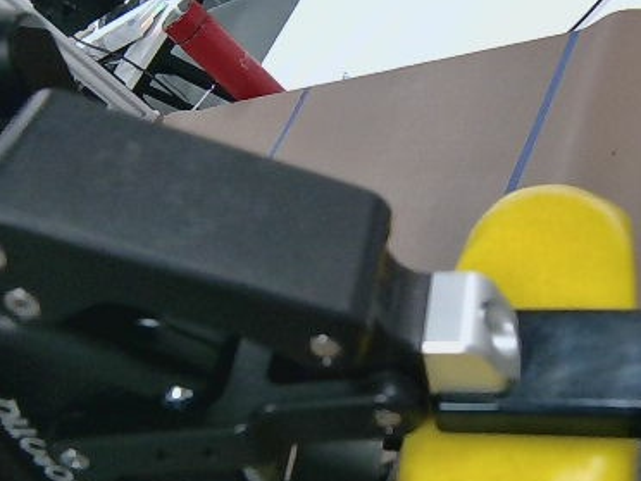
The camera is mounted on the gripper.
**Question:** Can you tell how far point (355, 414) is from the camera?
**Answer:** About 132 mm

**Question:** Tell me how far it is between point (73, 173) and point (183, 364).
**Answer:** About 37 mm

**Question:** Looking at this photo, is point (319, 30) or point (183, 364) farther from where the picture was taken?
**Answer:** Point (319, 30)

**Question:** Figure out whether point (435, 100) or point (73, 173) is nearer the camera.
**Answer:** Point (73, 173)

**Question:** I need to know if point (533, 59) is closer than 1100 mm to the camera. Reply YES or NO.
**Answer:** YES

